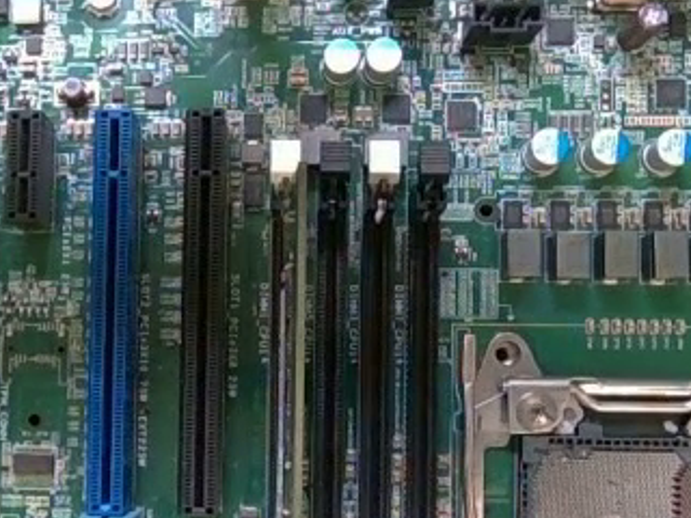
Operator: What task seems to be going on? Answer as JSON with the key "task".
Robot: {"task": "working on computer hardware, possibly installing or removing memory"}
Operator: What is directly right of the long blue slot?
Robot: A long black slot.
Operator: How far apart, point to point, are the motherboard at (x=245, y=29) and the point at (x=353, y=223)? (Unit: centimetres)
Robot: 5 cm
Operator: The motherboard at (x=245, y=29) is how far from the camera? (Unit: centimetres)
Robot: 20 cm
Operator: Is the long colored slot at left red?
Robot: No, it's blue.
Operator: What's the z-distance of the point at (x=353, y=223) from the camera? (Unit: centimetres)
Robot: 19 cm
